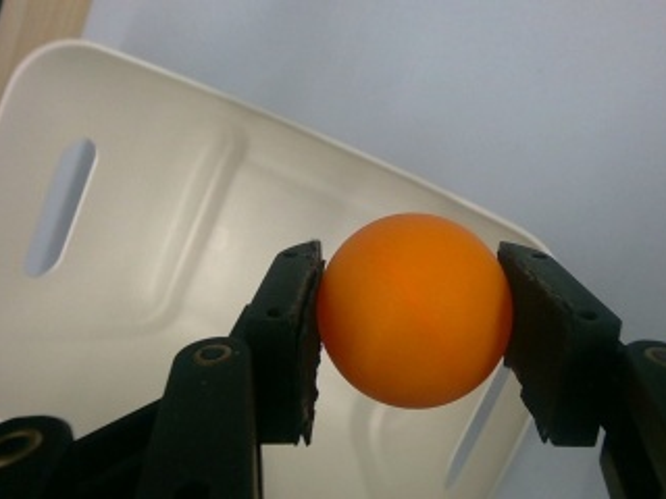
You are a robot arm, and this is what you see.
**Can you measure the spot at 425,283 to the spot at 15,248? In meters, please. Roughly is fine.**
0.24 meters

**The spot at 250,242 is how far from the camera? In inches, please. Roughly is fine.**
13 inches

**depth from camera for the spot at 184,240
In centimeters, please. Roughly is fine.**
35 centimeters

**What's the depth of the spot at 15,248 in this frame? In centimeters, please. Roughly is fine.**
25 centimeters

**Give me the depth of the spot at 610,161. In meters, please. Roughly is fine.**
0.28 meters

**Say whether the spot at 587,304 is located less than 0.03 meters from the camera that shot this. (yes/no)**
No

